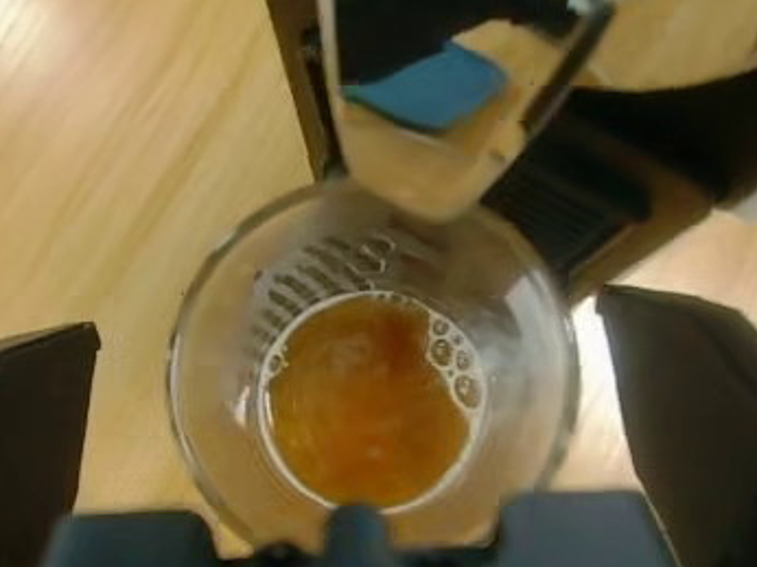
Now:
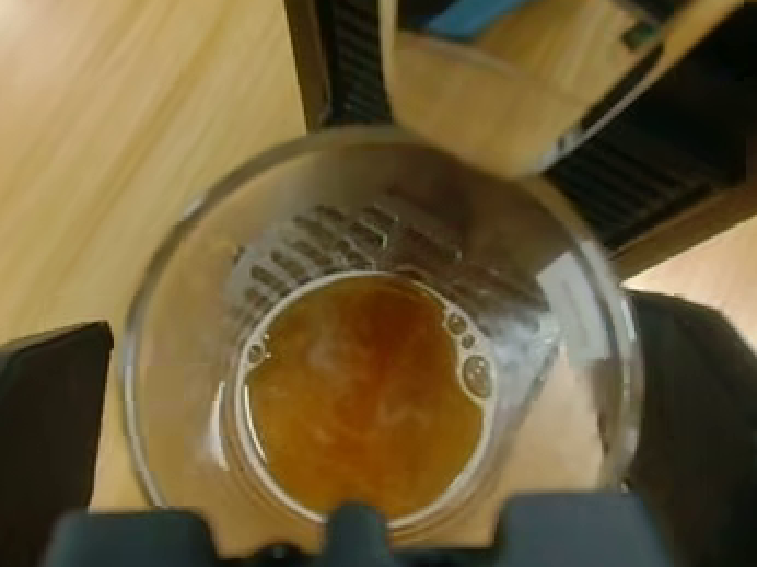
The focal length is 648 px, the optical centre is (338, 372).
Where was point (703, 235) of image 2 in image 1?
[640, 261]
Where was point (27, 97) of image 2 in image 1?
[71, 143]
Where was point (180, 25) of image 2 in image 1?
[204, 77]
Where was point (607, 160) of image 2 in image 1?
[551, 203]
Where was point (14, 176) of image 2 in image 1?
[60, 212]
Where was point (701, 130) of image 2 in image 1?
[618, 180]
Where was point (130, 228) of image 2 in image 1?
[160, 257]
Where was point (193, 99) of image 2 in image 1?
[216, 143]
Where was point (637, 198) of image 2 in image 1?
[581, 232]
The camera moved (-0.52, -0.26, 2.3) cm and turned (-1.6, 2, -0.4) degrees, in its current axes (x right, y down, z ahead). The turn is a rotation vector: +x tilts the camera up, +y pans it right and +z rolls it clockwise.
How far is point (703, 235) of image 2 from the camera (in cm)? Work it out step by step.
Match in image 1: (640, 261)
Lens distortion: small
Corrected for the turn = (640, 261) rotated by (1.6, -2, 0.4) degrees = (615, 246)
Parallax in x = 615 - 703 = -88 px
Pixels from centre = 615 - 338 = 277 px
Depth = (focal length · move right - pixels from centre · move ahead) / parallax = (648 · (-0.52) - 277 · 2.3) / (-88) = (-336.96 - 637.1) / (-88) = -974.06 / (-88) = 11.1 cm
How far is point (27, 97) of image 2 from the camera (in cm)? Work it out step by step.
Match in image 1: (71, 143)
Lens distortion: small
Corrected for the turn = (71, 143) rotated by (1.6, -2, 0.4) degrees = (43, 117)
Parallax in y = 117 - 97 = 20 px
Pixels from centre = 117 - 372 = -255 px
Depth = (focal length · move down - pixels from centre · move ahead) / parallax = (648 · (-0.26) - (-255) · 2.3) / 20 = (-168.48 - (-586.5)) / 20 = 418.02 / 20 = 20.9 cm
